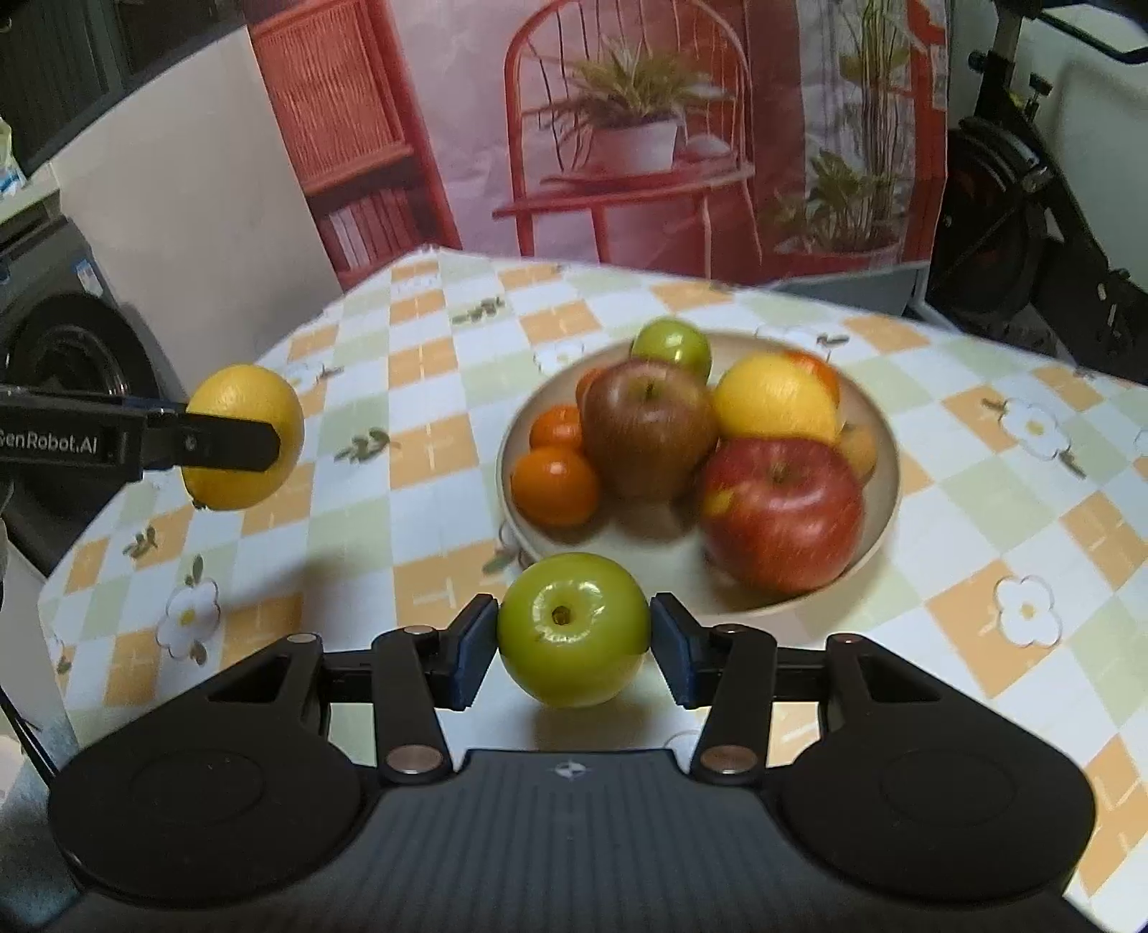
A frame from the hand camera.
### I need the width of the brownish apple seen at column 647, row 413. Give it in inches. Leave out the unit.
2.3

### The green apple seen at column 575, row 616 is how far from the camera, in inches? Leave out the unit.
4.9

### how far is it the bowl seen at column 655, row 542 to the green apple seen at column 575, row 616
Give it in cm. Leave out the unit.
12.2

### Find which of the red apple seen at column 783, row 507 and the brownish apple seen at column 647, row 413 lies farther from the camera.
brownish apple

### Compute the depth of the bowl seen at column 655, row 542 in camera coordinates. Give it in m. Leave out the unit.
0.240

